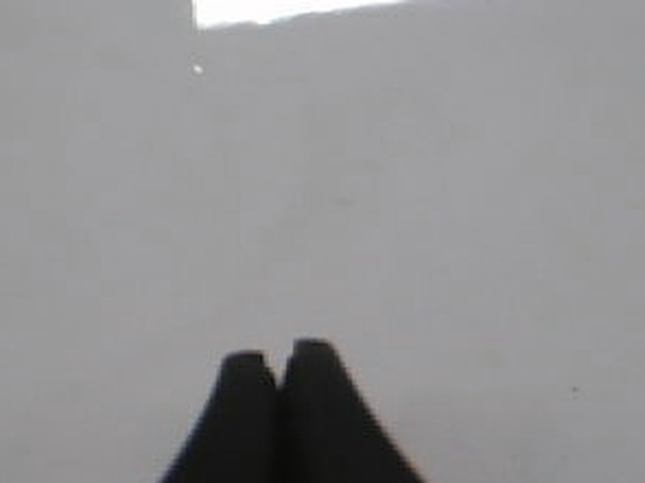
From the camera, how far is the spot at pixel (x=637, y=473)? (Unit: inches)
Depth: 11 inches.
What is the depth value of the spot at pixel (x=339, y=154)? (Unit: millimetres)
293 millimetres, roughly.
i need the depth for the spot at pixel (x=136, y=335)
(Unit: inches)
I'd say 11 inches.
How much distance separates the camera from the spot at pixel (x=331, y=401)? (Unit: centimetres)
Roughly 10 centimetres.
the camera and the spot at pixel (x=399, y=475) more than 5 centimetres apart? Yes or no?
Yes
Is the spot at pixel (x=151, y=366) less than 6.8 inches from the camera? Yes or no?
No
